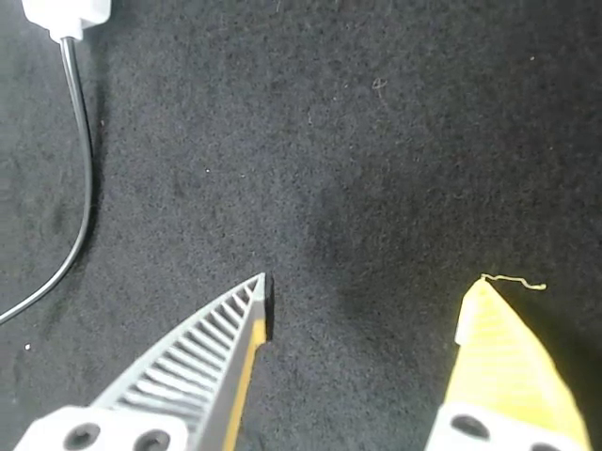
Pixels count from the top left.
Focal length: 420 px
what is distance between pixel (487,371) and pixel (324,119)
(in centimetres) Tell me briefly.
Around 10.4 cm.
which is nearer, pixel (42,186) or pixel (234,40)
Tell me briefly.
I'd say pixel (234,40).
Please tell me the depth of pixel (173,78) as seen from the camera. (in centimetres) Tell me briefly.
Around 19.1 cm.
the depth at pixel (324,119), in centimetres? Tell me briefly.
Somewhere near 16.1 cm.
how about pixel (410,132), is it farther than 20 cm from the camera
(yes/no)
No
For this image, determine the depth of pixel (487,371). (in centimetres) Tell me briefly.
Somewhere near 9.4 cm.
Distance of pixel (552,164) from the lens, in centimetres? Tell me briefly.
Maybe 13.0 cm.
